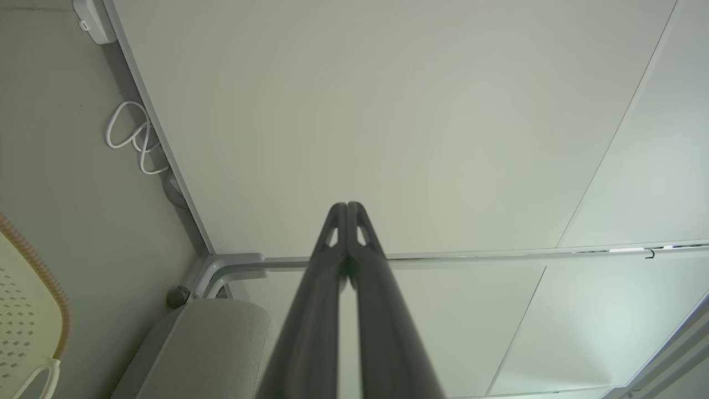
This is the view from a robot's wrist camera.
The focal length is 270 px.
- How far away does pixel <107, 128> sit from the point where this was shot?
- approximately 59 centimeters
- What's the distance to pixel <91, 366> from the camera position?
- approximately 52 centimeters
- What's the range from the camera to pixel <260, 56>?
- approximately 59 centimeters
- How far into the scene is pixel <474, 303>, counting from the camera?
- approximately 105 centimeters
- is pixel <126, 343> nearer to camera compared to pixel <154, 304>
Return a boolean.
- true
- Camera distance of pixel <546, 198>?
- approximately 81 centimeters
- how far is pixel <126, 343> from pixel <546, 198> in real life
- approximately 119 centimeters
